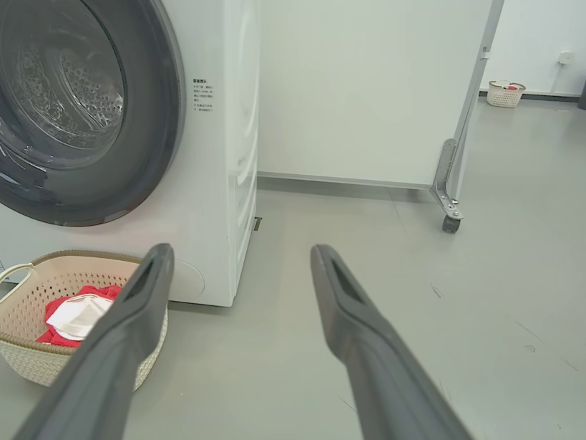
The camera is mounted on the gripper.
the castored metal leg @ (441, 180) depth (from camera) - 46.3 inches
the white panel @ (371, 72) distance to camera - 40.2 inches
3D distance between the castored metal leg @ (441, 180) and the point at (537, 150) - 38.2 inches
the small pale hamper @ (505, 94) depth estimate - 102.2 inches
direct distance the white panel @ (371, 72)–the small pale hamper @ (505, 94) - 78.6 inches
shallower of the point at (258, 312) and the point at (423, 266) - the point at (258, 312)
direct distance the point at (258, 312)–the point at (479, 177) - 44.8 inches
